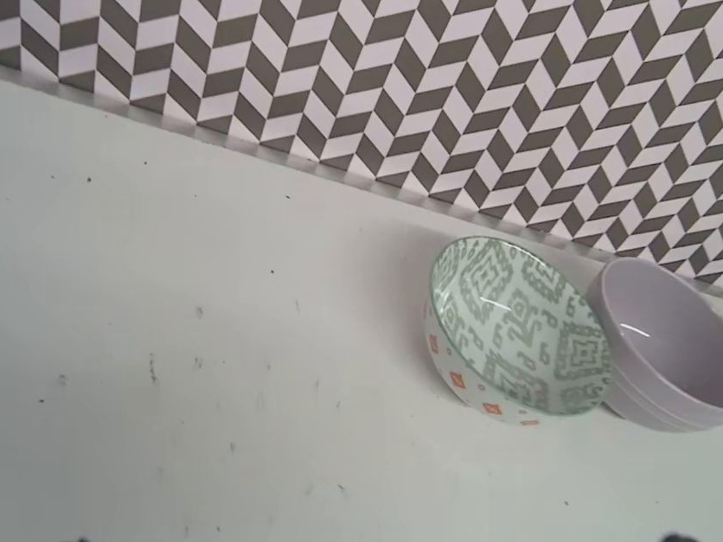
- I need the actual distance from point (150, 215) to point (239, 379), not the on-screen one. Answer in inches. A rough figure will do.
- Roughly 5 inches.
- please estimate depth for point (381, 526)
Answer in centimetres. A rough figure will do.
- Roughly 30 centimetres.
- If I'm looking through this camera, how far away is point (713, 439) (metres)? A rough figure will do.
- Roughly 0.44 metres.
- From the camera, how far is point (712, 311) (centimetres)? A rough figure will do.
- Roughly 42 centimetres.
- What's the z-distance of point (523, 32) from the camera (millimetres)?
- Roughly 410 millimetres.
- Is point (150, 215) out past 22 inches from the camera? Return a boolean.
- False
